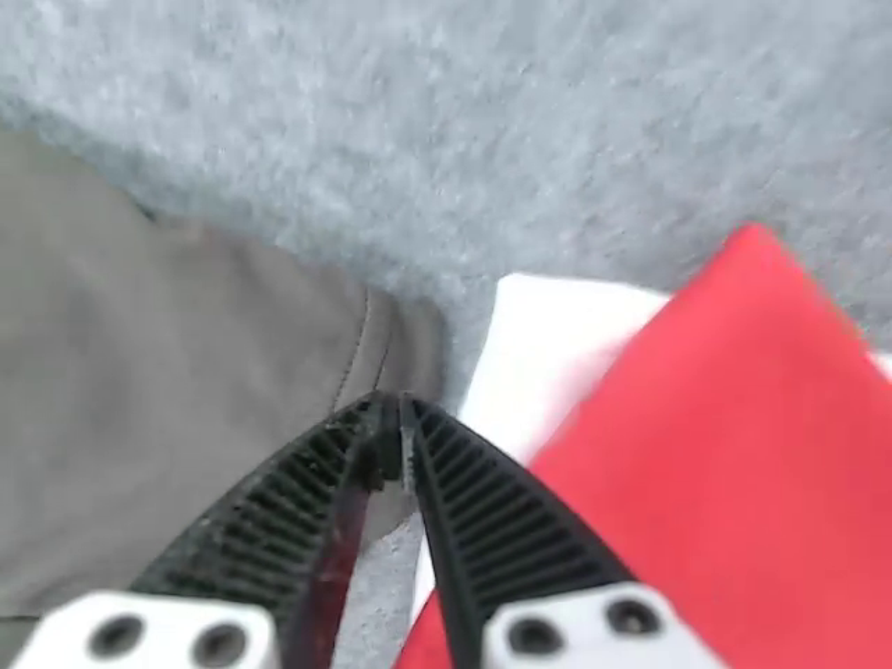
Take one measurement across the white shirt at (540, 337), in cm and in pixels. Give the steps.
Real size ~ 3.4 cm
Endpoints: (496, 299), (594, 383)
Apparent size = sqrt((594 - 496)**2 + (383 - 299)**2) = 129 px
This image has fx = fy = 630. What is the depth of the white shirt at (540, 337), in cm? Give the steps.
Distance = focal length * real size / apparent size = 630 * 3.4 / 129 = 16.6 cm
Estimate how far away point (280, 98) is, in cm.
15.1
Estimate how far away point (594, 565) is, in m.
0.087
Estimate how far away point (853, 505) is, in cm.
16.3
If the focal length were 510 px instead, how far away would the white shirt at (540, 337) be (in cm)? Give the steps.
Distance = focal length * real size / apparent size = 510 * 3.4 / 129 = 13.4 cm
